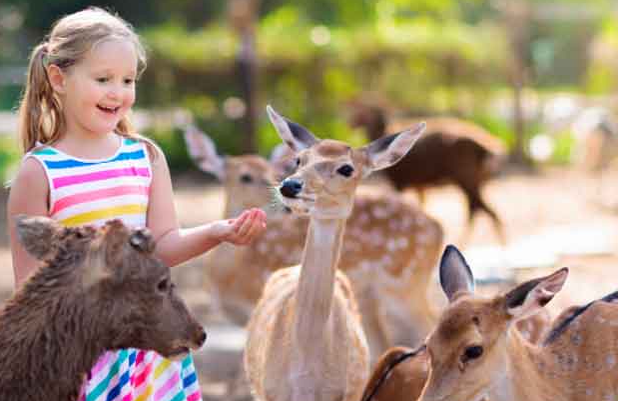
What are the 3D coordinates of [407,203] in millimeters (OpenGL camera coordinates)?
(529, -16, -7043)

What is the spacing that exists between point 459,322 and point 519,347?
363mm

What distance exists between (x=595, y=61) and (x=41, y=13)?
1340cm

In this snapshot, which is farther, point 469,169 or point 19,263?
point 469,169

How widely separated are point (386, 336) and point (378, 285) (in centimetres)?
29

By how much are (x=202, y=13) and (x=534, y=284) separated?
1168 inches

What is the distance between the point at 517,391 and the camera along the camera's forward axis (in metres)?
3.92

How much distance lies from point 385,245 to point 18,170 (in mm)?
3435

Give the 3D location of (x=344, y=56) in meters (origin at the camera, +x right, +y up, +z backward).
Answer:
(0.48, 1.93, -17.63)

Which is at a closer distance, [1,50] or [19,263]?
[19,263]

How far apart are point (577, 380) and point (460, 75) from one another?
14.8 metres

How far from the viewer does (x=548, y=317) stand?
5.13 meters

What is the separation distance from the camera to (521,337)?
4.09 m

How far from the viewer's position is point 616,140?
15211mm

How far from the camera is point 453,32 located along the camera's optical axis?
64.3ft

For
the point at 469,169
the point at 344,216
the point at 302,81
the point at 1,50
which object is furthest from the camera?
the point at 1,50

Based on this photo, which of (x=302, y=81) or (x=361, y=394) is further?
(x=302, y=81)

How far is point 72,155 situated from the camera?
11.7 ft

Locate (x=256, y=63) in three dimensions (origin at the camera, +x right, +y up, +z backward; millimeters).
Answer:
(-622, 1608, -15436)

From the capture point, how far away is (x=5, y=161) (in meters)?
18.2

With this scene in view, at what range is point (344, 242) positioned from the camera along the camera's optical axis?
665 centimetres

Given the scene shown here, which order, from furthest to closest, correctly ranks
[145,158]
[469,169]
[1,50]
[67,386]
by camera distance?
[1,50]
[469,169]
[145,158]
[67,386]

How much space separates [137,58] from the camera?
3585 millimetres
